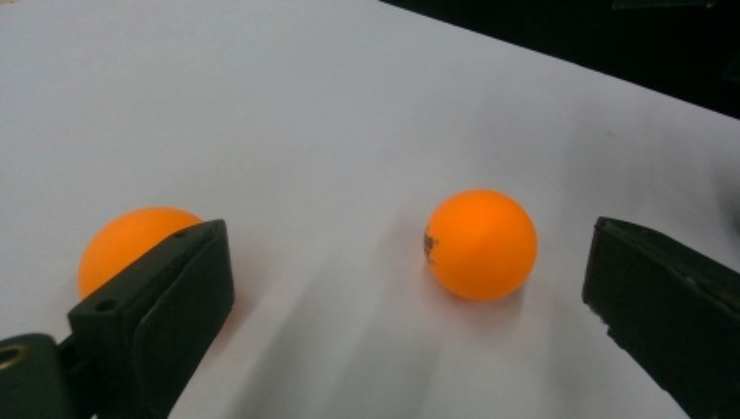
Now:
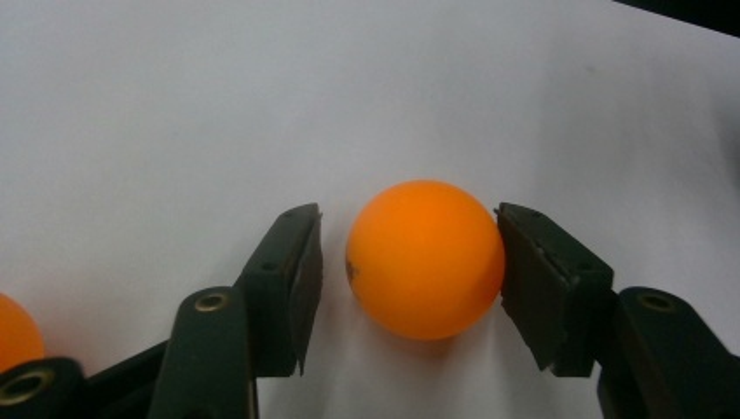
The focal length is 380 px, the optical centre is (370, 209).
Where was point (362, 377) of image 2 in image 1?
[429, 326]
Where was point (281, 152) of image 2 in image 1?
[369, 171]
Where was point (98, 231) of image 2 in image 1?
[243, 209]
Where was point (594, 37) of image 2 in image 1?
[613, 109]
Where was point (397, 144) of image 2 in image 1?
[454, 173]
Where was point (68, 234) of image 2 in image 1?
[223, 209]
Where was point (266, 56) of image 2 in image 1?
[355, 102]
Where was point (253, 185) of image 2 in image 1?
[349, 191]
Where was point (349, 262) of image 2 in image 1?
[431, 238]
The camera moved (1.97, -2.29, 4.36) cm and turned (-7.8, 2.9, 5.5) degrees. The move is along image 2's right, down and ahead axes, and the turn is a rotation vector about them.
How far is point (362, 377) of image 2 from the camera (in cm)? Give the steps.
Match in image 1: (429, 326)
Lens distortion: small
Without the rotation = (429, 326) rotated by (7.8, -2.9, -5.5) degrees = (416, 266)
Disparity in y = 266 - 377 = -111 px
Pixels from centre = 266 - 209 = 57 px
Depth = (focal length * move down - pixels from centre * move ahead) / disparity = (380 * (-2.29) - 57 * 4.36) / (-111) = (-870.2 - 248.52) / (-111) = -1118.72 / (-111) = 10.1 cm
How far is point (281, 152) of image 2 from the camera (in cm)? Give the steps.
Match in image 1: (369, 171)
Lens distortion: small
Without the rotation = (369, 171) rotated by (7.8, -2.9, -5.5) degrees = (343, 119)
Disparity in x = 343 - 281 = 62 px
Pixels from centre = 343 - 370 = -27 px
Depth = (focal length * move right - pixels from centre * move ahead) / disparity = (380 * 1.97 - (-27) * 4.36) / 62 = (748.6 - (-117.72)) / 62 = 866.32 / 62 = 14.0 cm
